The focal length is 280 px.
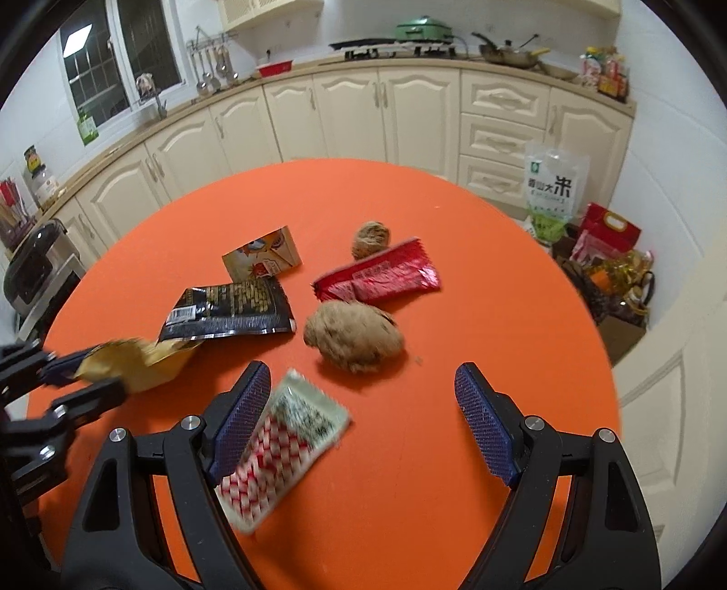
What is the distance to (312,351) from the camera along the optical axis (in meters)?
0.148

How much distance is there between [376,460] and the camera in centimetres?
10.6

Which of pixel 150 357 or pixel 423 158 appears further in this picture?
pixel 423 158

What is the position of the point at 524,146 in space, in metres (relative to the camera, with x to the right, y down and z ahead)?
(0.762, -0.674, 1.022)

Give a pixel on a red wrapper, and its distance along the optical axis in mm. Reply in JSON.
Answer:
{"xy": [378, 277], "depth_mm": 163}

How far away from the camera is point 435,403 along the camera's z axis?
0.120 m

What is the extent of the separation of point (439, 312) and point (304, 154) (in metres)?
1.857

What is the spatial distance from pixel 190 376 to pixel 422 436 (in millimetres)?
136

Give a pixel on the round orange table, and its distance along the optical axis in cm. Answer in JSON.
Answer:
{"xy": [454, 453], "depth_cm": 10.3}

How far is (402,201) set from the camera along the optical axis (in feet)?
0.766

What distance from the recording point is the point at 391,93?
1158 mm

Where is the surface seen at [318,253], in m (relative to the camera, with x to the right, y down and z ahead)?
(-0.031, -0.028, 0.201)

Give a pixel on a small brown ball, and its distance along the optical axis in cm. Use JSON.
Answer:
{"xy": [369, 239], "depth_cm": 17.6}

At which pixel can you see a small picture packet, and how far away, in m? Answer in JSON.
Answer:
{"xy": [263, 258], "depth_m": 0.184}

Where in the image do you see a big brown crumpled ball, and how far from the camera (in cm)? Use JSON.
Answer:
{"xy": [355, 336], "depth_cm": 12.7}

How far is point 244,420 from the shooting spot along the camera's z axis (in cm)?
8.3

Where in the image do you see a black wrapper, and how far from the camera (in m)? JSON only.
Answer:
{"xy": [231, 309], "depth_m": 0.153}

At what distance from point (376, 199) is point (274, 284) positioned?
4.79 inches

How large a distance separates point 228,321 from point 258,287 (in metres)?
0.032

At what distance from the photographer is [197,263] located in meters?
0.216

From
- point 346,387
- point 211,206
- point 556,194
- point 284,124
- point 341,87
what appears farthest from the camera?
point 284,124

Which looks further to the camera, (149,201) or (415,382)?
(149,201)

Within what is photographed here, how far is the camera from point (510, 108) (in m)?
0.926
